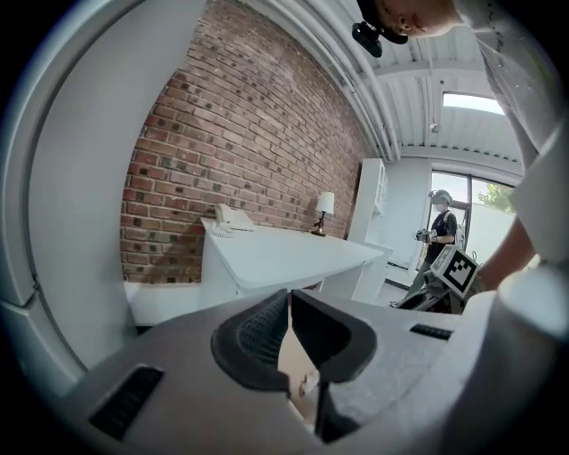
What's the depth to the spot at (328,138), in metres? Use a full sentence. The camera sees the spot at (328,138) at a depth of 1.14 m.
Is the spot at (247,198) at less than 0.3 m from the camera? True or false? false
Guess how far the spot at (403,259) is from the lens. (Unit: metres) Use a full sentence. From the viewpoint of this photo, the spot at (403,259) is 2.01 m away.
how far is it the spot at (404,184) to the spot at (403,259)
(Unit: metres) Use a full sentence. Measured in 3D, the distance from the spot at (404,184) to the spot at (403,259) is 1.48 m.
I need to know which of the spot at (404,184) and the spot at (188,132) is farther from the camera. Use a full sentence. Of the spot at (404,184) and the spot at (188,132), the one farther from the camera is the spot at (404,184).
Of the two, the spot at (358,117) and the spot at (374,157), which one is farther back? Use a full sentence. Given the spot at (358,117) and the spot at (374,157), the farther one from the lens is the spot at (374,157).
